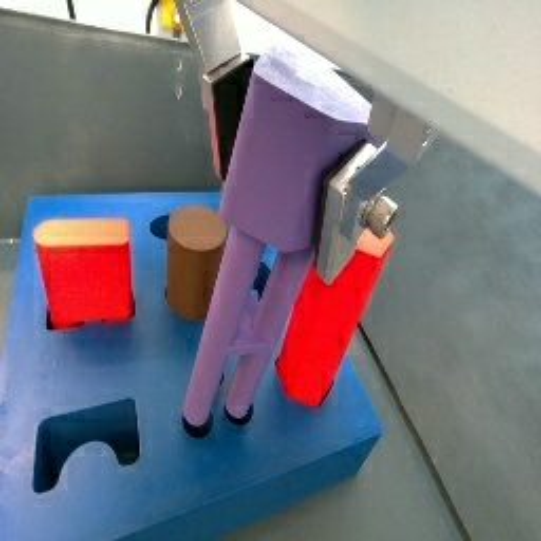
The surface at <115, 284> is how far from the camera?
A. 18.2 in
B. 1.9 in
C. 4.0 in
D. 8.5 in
D.
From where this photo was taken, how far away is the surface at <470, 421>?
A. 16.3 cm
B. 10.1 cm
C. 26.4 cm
C.
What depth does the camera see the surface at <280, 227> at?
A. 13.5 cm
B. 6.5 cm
A.
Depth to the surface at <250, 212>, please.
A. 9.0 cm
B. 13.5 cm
B.
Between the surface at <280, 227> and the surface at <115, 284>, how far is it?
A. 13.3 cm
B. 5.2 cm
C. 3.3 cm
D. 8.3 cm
A.
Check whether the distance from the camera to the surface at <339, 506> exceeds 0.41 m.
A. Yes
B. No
B.
